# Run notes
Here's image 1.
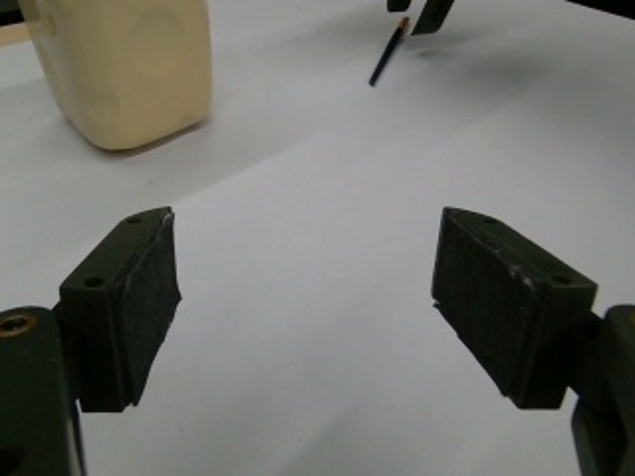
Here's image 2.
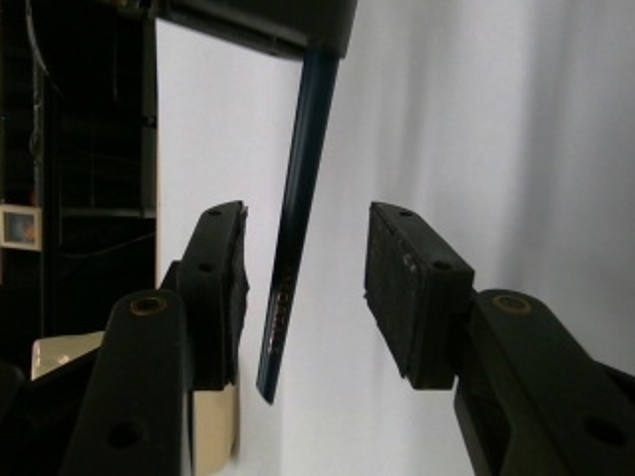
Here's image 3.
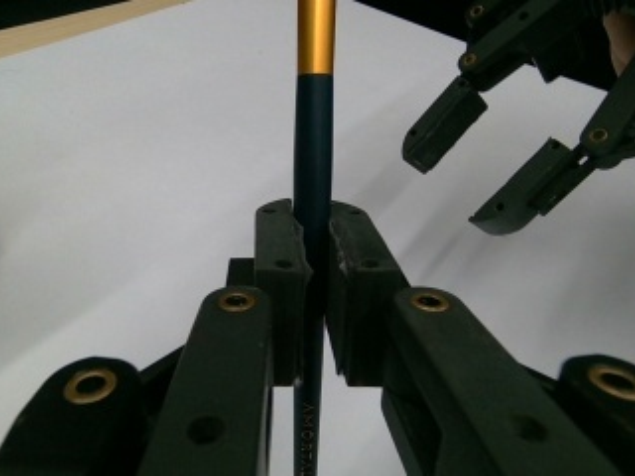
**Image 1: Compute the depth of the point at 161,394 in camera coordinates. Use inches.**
approximately 6.1 in

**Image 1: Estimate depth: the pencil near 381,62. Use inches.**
approximately 14.6 in

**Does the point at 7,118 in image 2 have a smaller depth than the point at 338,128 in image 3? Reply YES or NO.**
NO

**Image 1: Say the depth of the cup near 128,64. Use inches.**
approximately 8.3 in

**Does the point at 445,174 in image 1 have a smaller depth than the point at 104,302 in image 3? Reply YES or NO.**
NO

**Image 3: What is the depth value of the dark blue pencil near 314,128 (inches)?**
approximately 3.5 in

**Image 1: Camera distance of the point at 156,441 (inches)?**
approximately 5.7 in

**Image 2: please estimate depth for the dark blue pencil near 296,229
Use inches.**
approximately 3.7 in

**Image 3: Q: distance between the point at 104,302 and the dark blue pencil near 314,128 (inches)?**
approximately 5.9 in

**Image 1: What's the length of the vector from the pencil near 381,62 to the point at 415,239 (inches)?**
approximately 8.1 in

